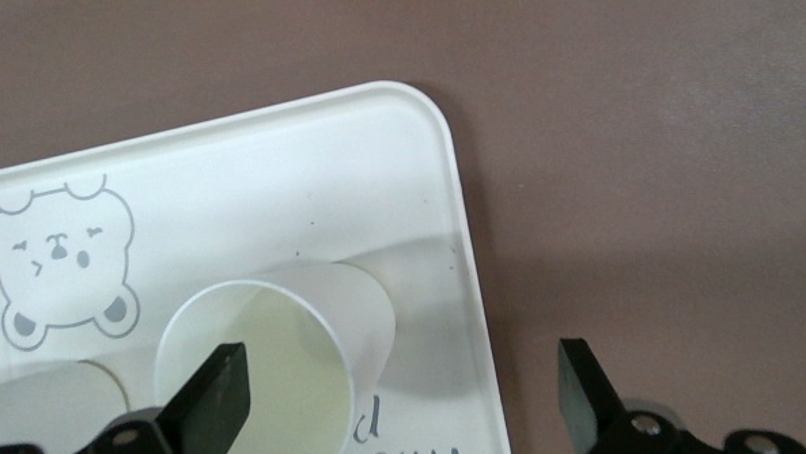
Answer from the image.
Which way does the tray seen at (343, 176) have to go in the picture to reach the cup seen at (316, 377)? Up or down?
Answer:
Down.
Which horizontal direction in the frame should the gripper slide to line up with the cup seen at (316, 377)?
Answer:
Left.
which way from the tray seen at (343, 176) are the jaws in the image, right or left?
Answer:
Right.
